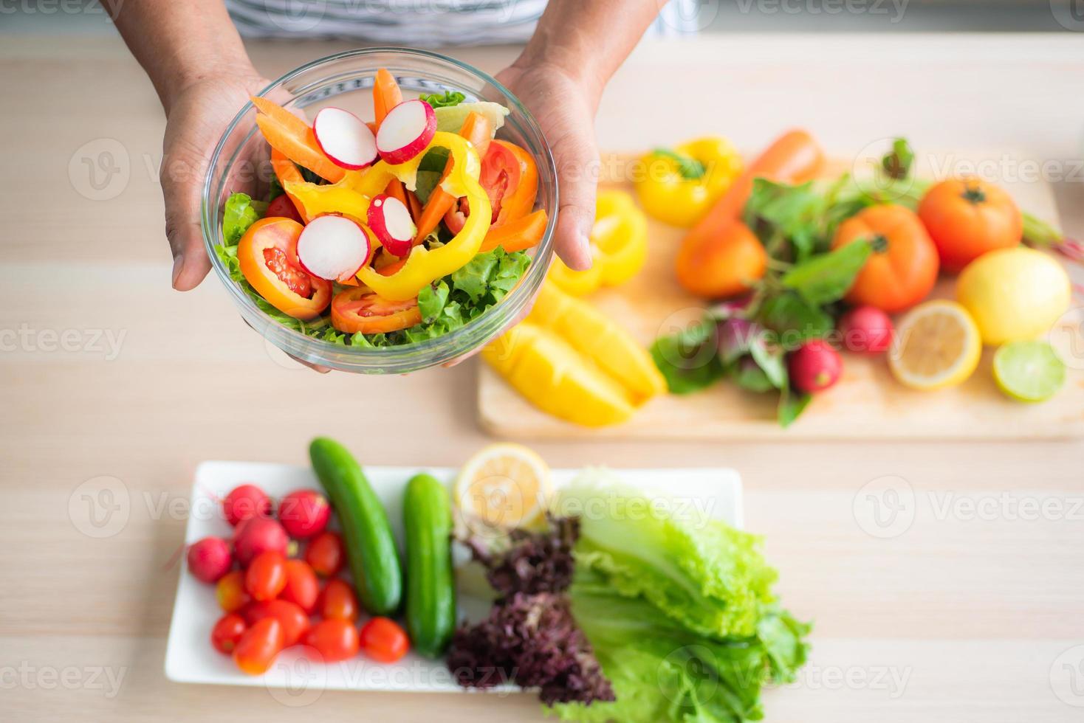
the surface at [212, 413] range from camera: 85.8 cm
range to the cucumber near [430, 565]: 77.7 cm
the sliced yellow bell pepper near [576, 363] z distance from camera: 85.3 cm
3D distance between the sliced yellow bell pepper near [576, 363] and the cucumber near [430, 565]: 17.5 cm
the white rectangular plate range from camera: 82.1 cm
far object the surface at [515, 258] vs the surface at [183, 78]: the surface at [183, 78]
